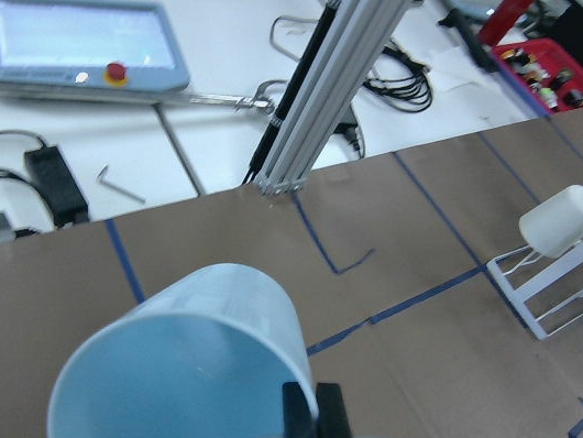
distance between the surface at x=573, y=42 and the surface at x=437, y=29:
477 millimeters.
measured depth of the surface at x=358, y=258:
634 millimeters.
range to the surface at x=573, y=42:
1334 millimeters.
